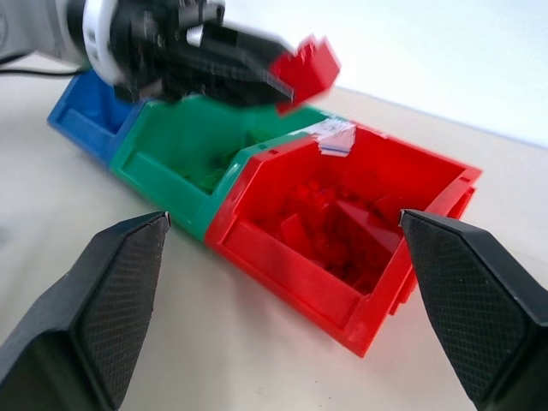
40 cm — is the spot at (x=236, y=196) closer than that to the camera?
[A] Yes
[B] No
Answer: [A]
Estimate depth: the spot at (x=157, y=268).
[A] 9 cm
[B] 6 cm
[C] 3 cm
[D] 2 cm
Answer: [A]
Quick one: depth of the spot at (x=253, y=214)?
[A] 24 cm
[B] 49 cm
Answer: [A]
Depth reading at the spot at (x=455, y=265)?
[A] 7 cm
[B] 3 cm
[C] 4 cm
[D] 12 cm
Answer: [A]
The spot at (x=151, y=290) — depth?
[A] 27 cm
[B] 9 cm
[C] 15 cm
Answer: [B]
